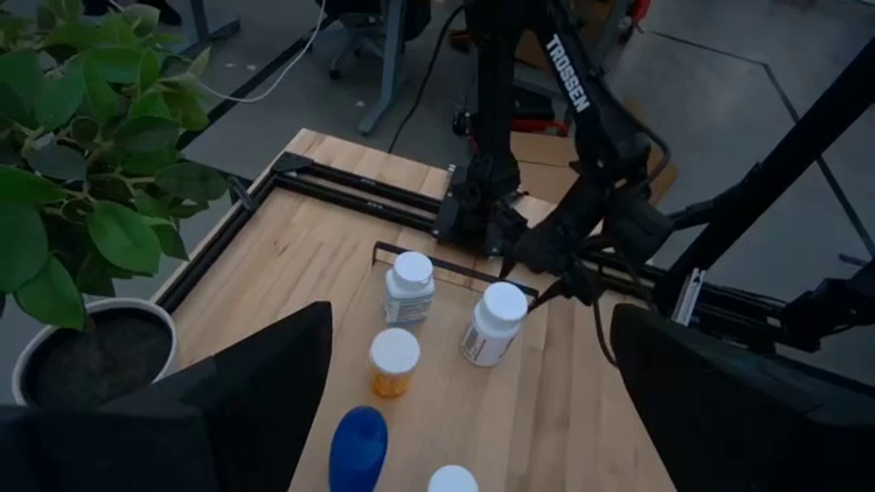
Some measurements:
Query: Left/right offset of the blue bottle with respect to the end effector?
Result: left: 6.9 centimetres
